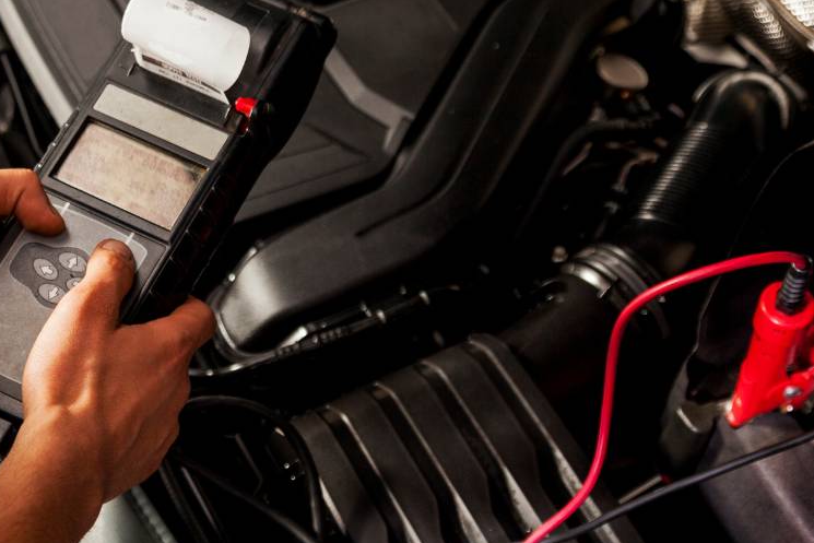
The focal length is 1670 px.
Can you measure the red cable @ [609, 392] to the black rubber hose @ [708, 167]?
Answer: 20.4 cm
